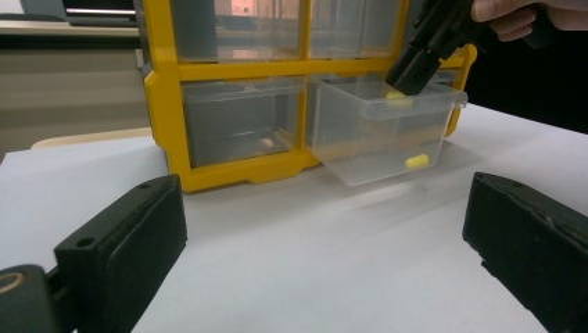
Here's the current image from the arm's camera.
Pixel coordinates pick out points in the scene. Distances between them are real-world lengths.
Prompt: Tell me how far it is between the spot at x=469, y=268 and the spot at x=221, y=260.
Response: Straight line: 18.2 cm.

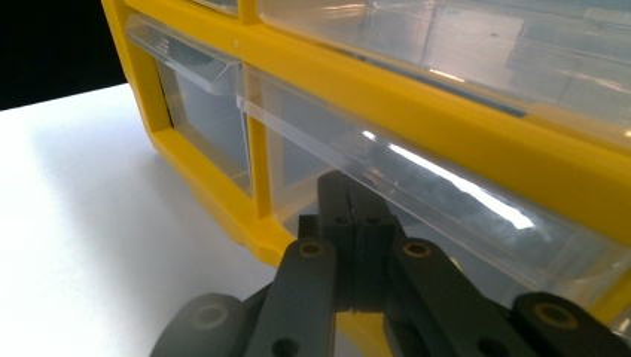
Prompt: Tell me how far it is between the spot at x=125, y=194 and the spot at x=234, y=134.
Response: Straight line: 10.0 cm.

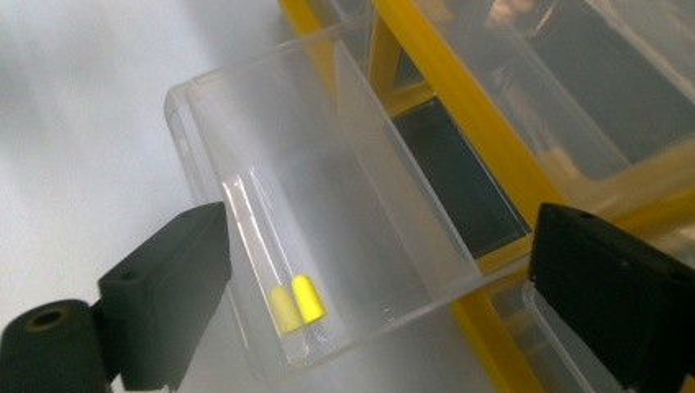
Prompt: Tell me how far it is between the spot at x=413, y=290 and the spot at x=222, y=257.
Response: Straight line: 14.6 cm.

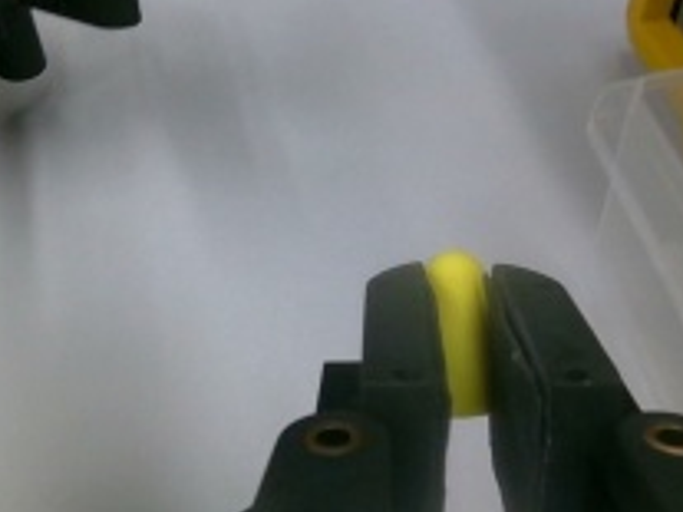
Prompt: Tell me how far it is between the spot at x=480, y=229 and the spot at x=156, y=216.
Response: Straight line: 13.7 cm.

